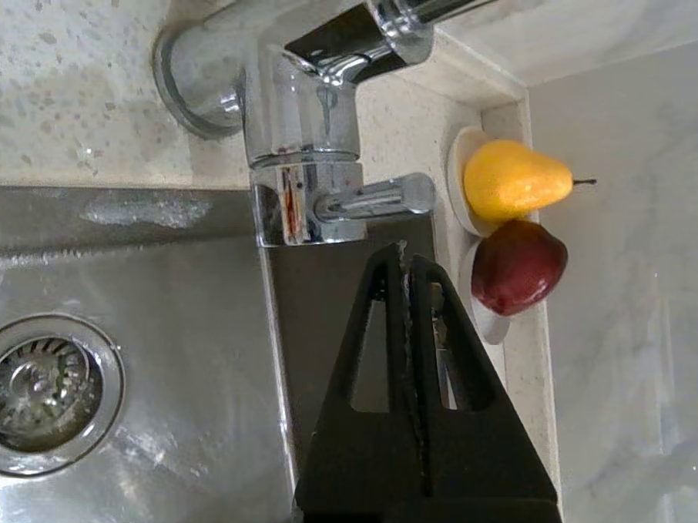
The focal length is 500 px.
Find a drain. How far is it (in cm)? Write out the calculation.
Location: (38, 390)
Opposite edges: (37, 316), (37, 474)
Size in pixels = 474 − 316 = 158 px
Real size ≈ 12.2 cm
Depth = focal length × real size / size in pixels = 500 × 12.2 / 158 = 38.6 cm
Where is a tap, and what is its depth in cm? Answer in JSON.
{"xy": [287, 64], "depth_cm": 20.7}
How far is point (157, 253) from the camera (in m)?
0.473
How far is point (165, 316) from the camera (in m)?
0.478
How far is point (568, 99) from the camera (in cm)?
51.4
